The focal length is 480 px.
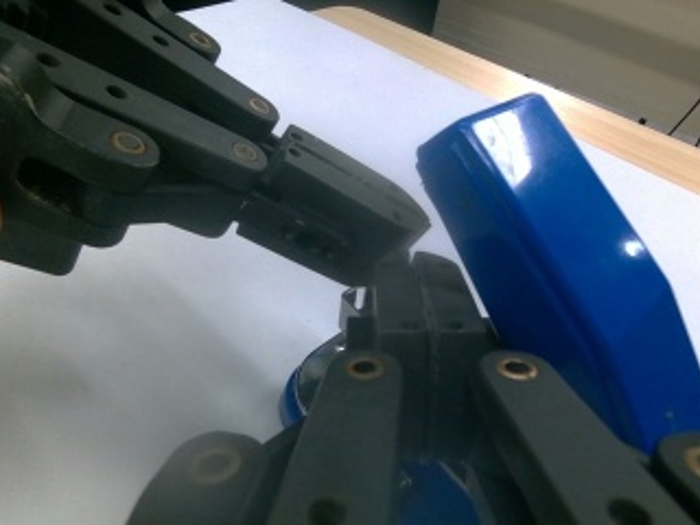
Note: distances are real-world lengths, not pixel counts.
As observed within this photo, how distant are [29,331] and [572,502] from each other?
176mm

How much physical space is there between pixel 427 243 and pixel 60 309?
0.460 feet

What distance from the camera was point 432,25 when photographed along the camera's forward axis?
3.639 ft

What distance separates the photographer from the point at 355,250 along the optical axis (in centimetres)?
10.5

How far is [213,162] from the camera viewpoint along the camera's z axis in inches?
3.43

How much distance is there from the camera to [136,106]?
0.271 feet

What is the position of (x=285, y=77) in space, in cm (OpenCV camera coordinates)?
(-4.1, -11.9, 30.7)

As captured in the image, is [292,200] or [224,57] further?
[224,57]

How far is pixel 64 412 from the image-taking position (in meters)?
0.144

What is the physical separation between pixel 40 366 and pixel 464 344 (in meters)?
0.145

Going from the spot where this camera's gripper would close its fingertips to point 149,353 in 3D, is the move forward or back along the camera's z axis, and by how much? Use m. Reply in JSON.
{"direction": "forward", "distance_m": 0.047}

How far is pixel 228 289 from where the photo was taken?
0.590 feet

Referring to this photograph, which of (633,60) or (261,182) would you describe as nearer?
(261,182)

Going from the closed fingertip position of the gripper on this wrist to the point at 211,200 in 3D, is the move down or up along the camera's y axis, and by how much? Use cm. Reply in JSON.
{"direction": "up", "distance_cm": 1.8}

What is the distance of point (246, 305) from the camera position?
174 mm

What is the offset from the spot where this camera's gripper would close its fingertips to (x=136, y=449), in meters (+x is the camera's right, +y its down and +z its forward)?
(-0.074, 0.047, 0.025)

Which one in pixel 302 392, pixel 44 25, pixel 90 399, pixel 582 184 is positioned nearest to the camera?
pixel 582 184

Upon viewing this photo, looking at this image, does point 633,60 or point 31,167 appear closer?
point 31,167

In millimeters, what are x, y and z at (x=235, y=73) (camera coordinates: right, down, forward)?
(-74, -122, 310)

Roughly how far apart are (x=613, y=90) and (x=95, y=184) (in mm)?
1354

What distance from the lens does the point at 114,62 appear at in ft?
0.321

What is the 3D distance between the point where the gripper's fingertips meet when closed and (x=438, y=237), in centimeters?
9.7

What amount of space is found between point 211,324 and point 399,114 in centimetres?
17.4

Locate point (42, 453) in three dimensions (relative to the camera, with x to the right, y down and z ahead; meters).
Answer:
(-0.085, 0.053, 0.135)

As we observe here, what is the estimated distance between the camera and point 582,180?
2.79 inches

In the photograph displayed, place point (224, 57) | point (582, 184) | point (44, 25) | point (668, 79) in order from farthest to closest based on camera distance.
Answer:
point (668, 79) → point (224, 57) → point (44, 25) → point (582, 184)

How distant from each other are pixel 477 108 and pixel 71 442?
0.264m
